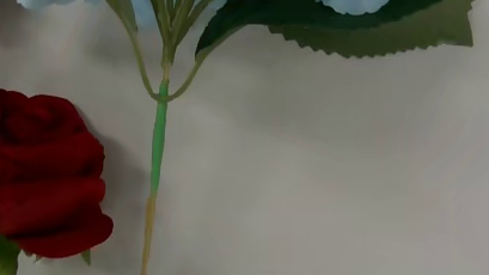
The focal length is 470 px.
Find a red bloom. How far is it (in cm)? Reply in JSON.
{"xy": [40, 176], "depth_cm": 18.9}
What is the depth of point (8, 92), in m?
0.212
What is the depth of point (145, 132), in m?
0.230
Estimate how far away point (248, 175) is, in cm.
21.9
